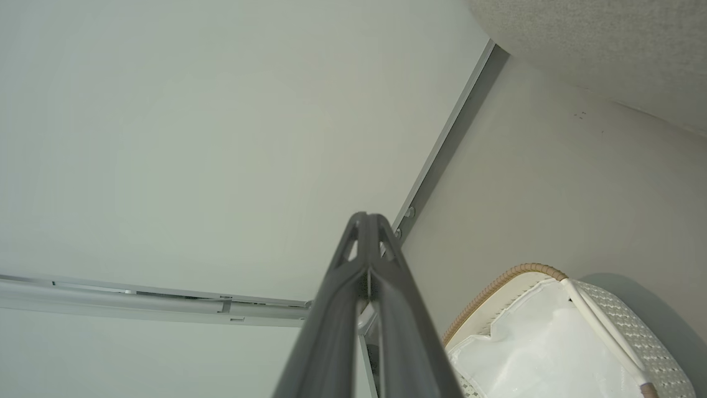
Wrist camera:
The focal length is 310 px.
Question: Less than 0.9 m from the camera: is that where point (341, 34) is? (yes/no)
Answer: yes

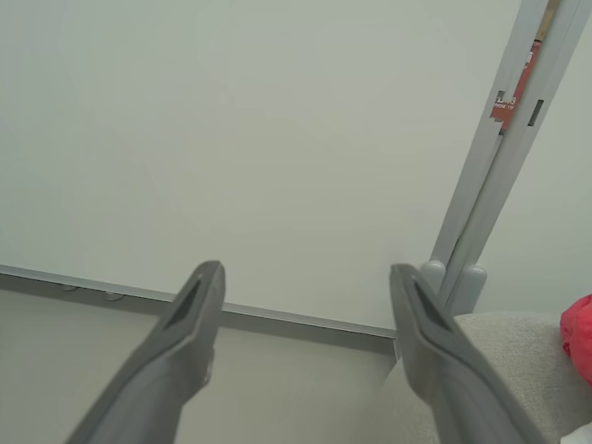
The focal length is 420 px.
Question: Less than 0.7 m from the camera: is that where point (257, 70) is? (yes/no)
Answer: yes

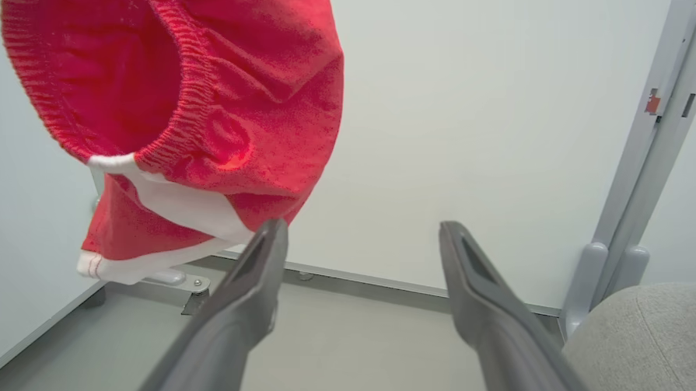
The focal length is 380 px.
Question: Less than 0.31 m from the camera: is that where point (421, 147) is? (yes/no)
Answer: no

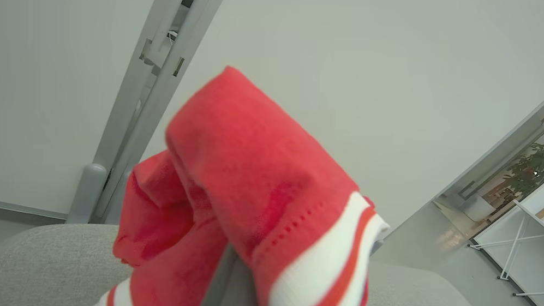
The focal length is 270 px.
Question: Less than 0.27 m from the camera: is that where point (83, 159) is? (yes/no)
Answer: no

